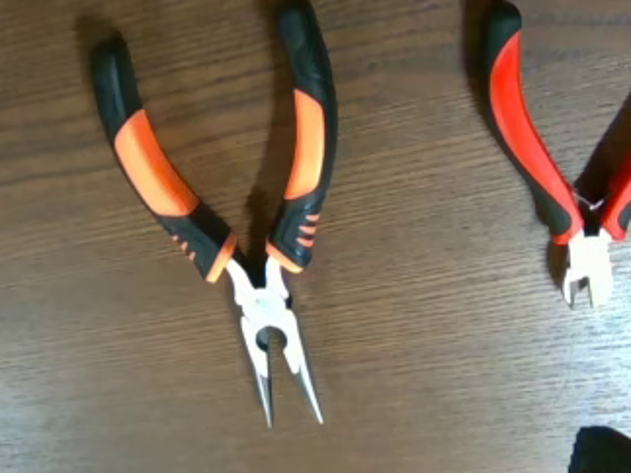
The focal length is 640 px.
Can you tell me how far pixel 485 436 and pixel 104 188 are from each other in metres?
0.185

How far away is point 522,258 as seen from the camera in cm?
23.7

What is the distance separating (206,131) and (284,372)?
105mm

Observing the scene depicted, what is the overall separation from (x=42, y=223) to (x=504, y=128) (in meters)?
0.173

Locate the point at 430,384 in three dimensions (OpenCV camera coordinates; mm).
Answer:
(46, 59, 262)

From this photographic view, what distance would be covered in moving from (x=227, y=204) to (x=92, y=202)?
0.052m

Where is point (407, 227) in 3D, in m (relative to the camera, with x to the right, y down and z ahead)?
(0.033, -0.003, 0.234)

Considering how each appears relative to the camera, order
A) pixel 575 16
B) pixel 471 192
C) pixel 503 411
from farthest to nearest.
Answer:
pixel 503 411, pixel 471 192, pixel 575 16

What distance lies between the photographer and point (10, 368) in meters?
0.270

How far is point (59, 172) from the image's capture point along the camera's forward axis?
0.231m

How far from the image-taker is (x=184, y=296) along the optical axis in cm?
25.0

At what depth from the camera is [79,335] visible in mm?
261

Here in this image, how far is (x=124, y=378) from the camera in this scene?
0.881 ft

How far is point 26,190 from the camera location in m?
0.235

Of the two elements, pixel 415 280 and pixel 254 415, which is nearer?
pixel 415 280

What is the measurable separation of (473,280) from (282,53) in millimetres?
108

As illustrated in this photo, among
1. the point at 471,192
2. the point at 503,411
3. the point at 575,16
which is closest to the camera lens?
the point at 575,16

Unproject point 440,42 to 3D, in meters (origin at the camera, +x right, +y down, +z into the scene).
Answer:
(0.040, -0.063, 0.207)

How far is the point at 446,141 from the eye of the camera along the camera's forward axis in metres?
0.220

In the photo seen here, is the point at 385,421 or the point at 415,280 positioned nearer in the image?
the point at 415,280

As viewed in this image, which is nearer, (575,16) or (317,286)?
(575,16)

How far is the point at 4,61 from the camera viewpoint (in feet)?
0.702
